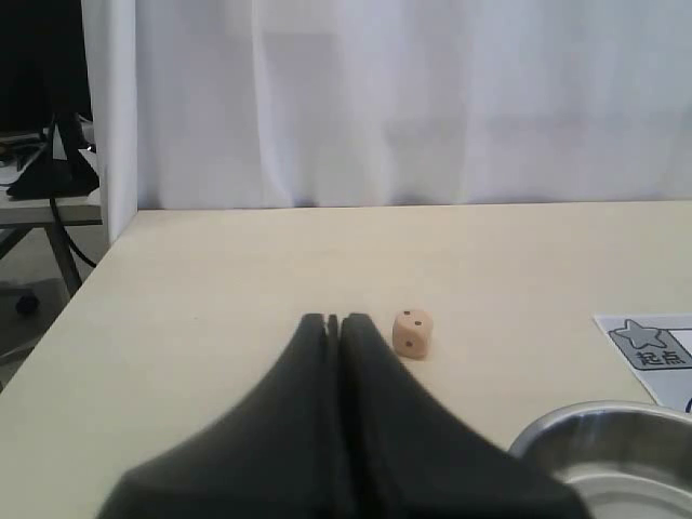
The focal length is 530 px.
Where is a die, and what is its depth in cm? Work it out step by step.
Position in the image: (412, 330)
Endpoints: (407, 356), (415, 309)
Size in the image = √((415 - 407)² + (356 - 309)²) = 48 px
Physical size ≈ 3.8 cm
Depth = focal length · physical size / size in the image = 530 · 3.8 / 48 = 42.0 cm
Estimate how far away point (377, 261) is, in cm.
57.2
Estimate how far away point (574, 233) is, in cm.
62.2
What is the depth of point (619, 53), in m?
0.613
